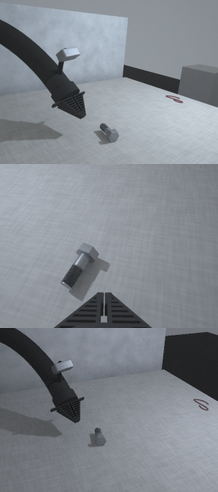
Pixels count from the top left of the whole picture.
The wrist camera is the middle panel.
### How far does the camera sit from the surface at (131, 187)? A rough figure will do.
35 cm

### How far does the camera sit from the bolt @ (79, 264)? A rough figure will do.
21 cm

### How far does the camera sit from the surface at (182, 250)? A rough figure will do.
25 cm

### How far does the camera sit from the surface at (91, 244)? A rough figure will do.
26 cm

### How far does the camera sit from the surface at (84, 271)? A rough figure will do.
23 cm

